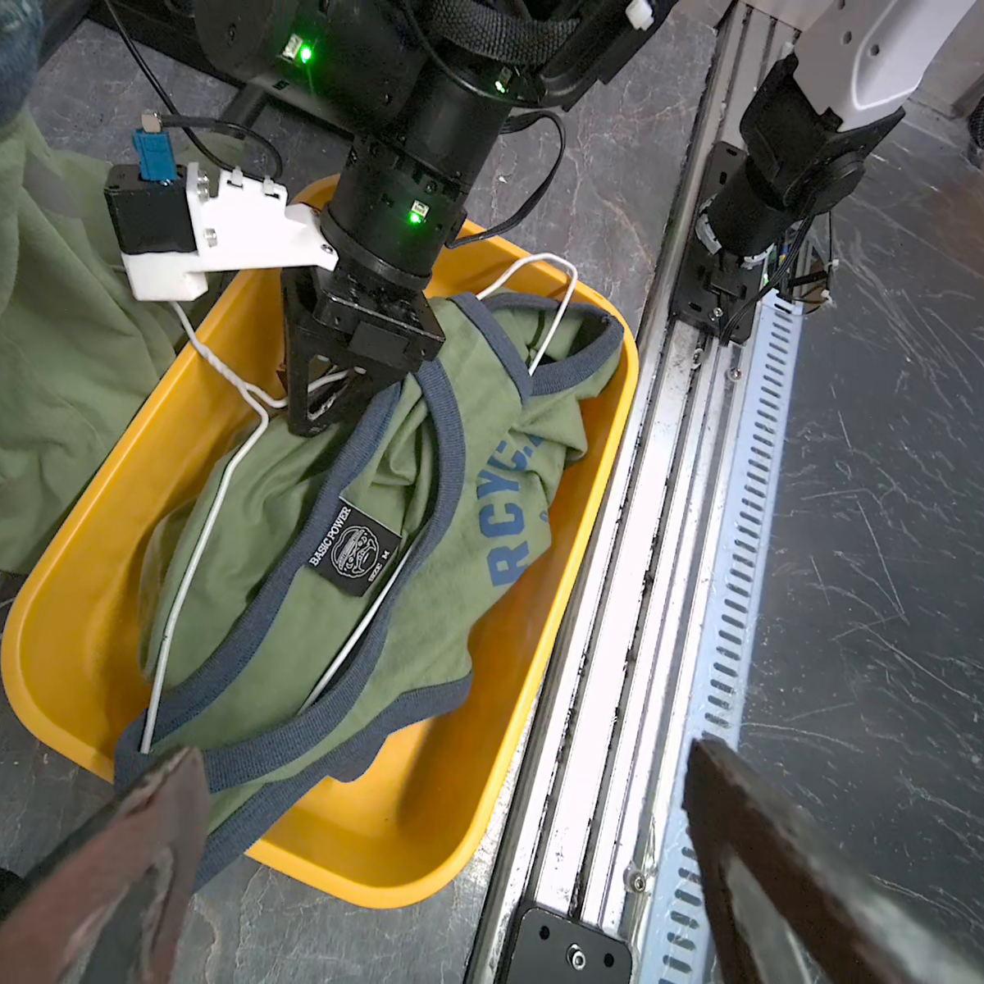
Q1. Move the end effector until it points at the small bin located at 376,838 — how far in each direction, sideways and vertical (cm)?
A1. left by 3.7 cm / down by 21.7 cm

Q2. how far forward along the gripper's axis is the small bin located at 376,838 relative to the finger tips
Measure in cm.
A2. 12.2 cm

